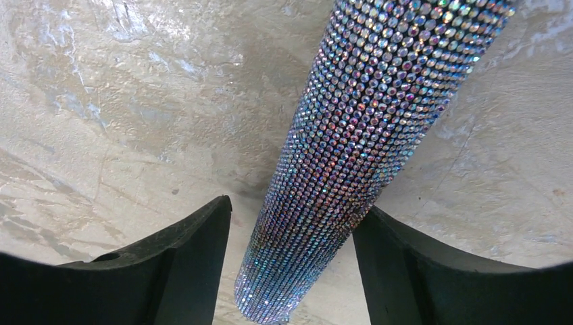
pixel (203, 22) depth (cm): 10.6
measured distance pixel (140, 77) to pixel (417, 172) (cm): 12.9
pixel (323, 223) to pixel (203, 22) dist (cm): 8.6
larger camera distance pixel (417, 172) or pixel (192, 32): pixel (417, 172)
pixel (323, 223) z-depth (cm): 10.9
